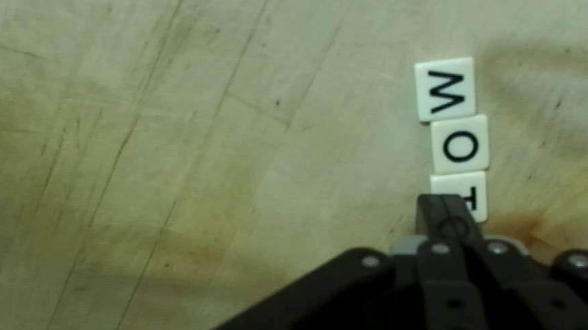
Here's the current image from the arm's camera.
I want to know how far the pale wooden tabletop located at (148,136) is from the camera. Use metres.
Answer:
About 0.174 m from the camera.
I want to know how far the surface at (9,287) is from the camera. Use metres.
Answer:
About 0.197 m from the camera.
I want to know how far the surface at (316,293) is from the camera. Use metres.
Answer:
About 0.106 m from the camera.
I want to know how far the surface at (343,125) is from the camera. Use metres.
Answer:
About 0.165 m from the camera.
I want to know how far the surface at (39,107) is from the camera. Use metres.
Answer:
About 0.175 m from the camera.
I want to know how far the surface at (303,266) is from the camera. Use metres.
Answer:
About 0.182 m from the camera.
